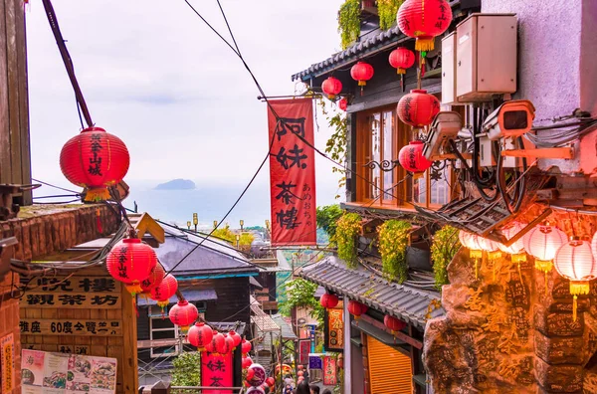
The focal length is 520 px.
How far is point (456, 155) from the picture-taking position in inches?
293

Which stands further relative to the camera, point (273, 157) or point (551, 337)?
point (273, 157)

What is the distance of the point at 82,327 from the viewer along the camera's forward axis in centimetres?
955

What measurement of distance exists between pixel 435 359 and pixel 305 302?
21316 mm

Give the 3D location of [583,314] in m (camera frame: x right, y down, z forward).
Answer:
(4.14, 1.71, 7.61)

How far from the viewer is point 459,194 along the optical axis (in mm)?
10719

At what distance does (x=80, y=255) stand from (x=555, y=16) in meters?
8.05

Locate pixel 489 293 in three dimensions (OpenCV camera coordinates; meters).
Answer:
(3.12, 1.57, 8.59)

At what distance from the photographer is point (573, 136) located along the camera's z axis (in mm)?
5273

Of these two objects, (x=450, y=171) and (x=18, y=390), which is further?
(x=450, y=171)

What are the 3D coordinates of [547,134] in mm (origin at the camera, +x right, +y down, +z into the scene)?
(2977, -743, 6254)

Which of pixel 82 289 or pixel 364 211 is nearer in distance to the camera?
pixel 82 289

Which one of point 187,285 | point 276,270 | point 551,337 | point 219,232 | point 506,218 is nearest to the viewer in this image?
point 506,218

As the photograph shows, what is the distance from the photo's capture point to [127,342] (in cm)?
964

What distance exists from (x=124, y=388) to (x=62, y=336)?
1492mm

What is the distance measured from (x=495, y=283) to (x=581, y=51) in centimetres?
410

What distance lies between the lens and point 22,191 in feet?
20.1

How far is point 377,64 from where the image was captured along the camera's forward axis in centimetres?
1398

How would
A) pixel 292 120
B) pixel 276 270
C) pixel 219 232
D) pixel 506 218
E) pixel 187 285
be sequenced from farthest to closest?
pixel 219 232
pixel 276 270
pixel 187 285
pixel 292 120
pixel 506 218

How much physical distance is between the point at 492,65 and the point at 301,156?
6.36 metres

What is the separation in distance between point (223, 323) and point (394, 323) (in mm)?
8295

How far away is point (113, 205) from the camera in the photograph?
10.2 meters

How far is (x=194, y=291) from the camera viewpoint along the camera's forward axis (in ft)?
82.5
